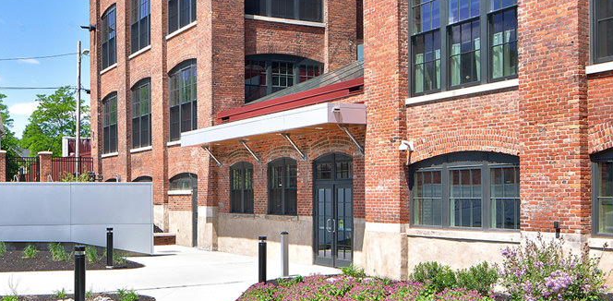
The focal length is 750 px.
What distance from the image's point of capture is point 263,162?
22.7 metres

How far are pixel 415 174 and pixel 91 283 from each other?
7.09 m

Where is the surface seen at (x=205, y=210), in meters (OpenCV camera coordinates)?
(-3.37, 1.99, 24.89)

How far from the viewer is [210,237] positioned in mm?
24691

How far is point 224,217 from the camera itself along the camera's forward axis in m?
24.6

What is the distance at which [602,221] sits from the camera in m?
12.8

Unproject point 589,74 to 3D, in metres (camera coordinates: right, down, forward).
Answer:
(4.50, -1.23, 12.77)

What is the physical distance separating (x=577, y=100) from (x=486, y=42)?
249 centimetres

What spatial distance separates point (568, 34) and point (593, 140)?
1771 millimetres

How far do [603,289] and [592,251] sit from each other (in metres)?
0.77

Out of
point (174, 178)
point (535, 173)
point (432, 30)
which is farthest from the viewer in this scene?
point (174, 178)

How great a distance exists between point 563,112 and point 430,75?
352 centimetres

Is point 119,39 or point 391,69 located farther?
point 119,39

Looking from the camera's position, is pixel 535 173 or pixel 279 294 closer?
pixel 279 294

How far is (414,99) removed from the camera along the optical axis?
16.1 metres

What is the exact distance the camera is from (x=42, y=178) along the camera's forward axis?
3285cm

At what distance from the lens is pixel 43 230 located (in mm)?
20945

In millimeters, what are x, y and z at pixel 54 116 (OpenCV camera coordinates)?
(-25969, -3483, 75288)

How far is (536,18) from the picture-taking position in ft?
44.1

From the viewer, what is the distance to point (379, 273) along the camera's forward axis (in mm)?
16739

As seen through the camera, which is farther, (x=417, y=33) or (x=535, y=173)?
(x=417, y=33)

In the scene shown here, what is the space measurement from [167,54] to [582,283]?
19.4m

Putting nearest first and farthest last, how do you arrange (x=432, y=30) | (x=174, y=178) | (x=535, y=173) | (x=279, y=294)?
(x=279, y=294) → (x=535, y=173) → (x=432, y=30) → (x=174, y=178)
